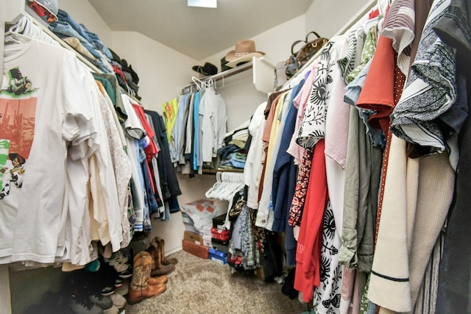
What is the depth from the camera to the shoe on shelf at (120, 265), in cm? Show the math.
Edges: (122, 249), (122, 278)
Actual size across the line of sight: about 19.2 cm
Apparent size = 278 - 249 = 29 px
Focal length: about 180 px
Distance from the camera = focal length * actual size / apparent size = 180 * 19.2 / 29 = 119.2 cm
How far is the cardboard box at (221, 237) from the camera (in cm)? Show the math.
Edges: (211, 237), (230, 237)
Actual size across the line of sight: about 16.5 cm
Apparent size = 230 - 211 = 19 px
Distance from the camera = focal length * actual size / apparent size = 180 * 16.5 / 19 = 156.3 cm
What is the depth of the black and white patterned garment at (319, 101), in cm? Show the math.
Edges: (334, 41), (305, 149)
Actual size across the line of sight: about 37.1 cm
Apparent size = sqrt((334 - 305)^2 + (149 - 41)^2) = 112 px
Distance from the camera = focal length * actual size / apparent size = 180 * 37.1 / 112 = 59.6 cm
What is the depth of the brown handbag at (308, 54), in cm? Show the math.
Edges: (287, 78), (327, 38)
Actual size across the line of sight: about 35.9 cm
Apparent size = sqrt((327 - 287)^2 + (78 - 38)^2) = 57 px
Distance from the camera = focal length * actual size / apparent size = 180 * 35.9 / 57 = 113.4 cm
